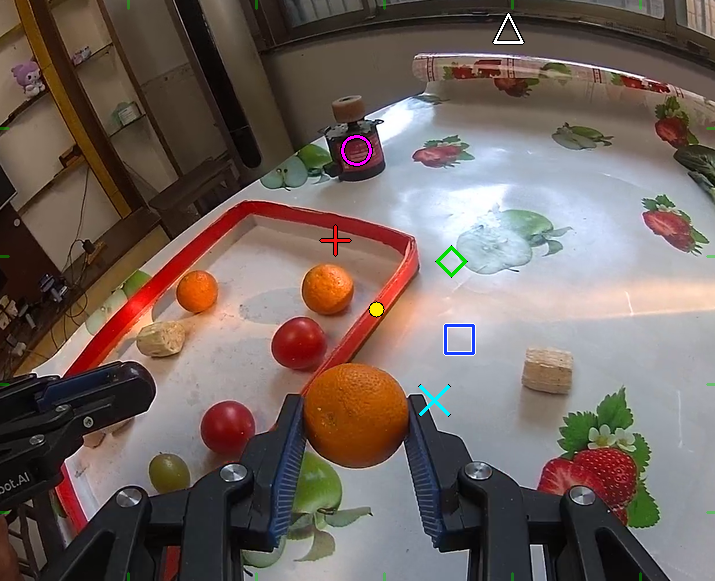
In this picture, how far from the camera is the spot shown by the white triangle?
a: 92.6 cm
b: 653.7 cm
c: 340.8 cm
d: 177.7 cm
a
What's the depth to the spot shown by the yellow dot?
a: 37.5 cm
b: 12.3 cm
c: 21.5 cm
c
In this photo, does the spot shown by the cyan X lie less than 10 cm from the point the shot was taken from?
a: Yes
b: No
b
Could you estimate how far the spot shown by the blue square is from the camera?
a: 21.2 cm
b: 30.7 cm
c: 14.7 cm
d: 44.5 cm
a
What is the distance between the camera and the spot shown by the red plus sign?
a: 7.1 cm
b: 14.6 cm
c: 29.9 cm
c
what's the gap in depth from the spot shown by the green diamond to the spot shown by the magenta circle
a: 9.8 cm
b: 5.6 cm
a
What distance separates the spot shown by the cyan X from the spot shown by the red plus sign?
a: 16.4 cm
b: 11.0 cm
a
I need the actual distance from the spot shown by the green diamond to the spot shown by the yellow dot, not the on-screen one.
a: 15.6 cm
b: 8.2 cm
b
